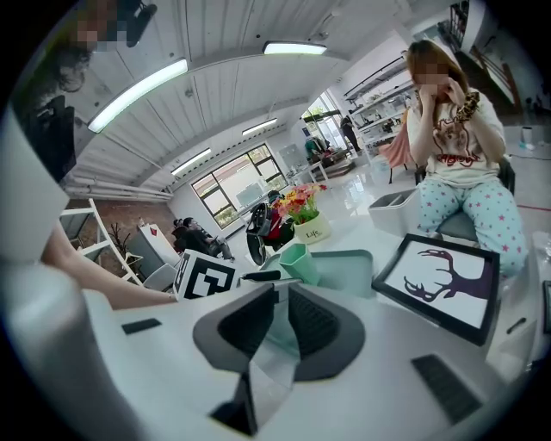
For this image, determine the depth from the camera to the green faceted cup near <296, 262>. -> Approximately 0.24 metres
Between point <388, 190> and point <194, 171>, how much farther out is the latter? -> Approximately 2.23 metres
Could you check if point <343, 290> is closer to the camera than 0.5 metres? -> Yes
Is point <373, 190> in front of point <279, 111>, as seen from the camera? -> Yes
